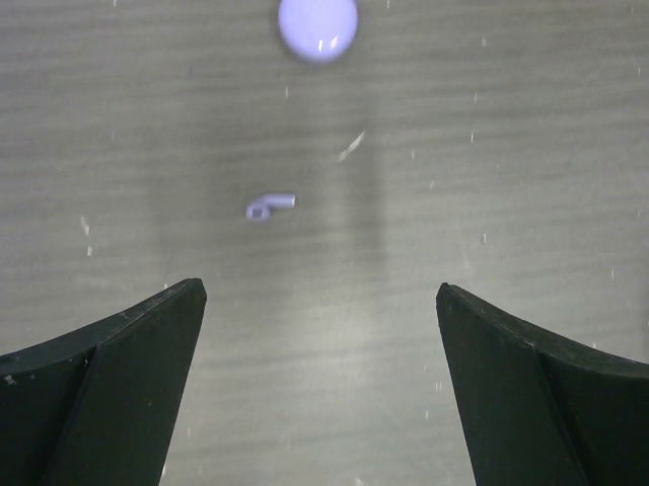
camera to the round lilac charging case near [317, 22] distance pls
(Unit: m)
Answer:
0.237 m
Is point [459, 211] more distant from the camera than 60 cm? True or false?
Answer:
false
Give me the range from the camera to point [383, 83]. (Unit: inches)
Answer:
10.4 in
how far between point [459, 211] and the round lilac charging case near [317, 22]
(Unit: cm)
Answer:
15.3 cm
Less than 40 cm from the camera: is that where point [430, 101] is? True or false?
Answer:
true
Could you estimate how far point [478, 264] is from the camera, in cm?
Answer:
28.2 cm
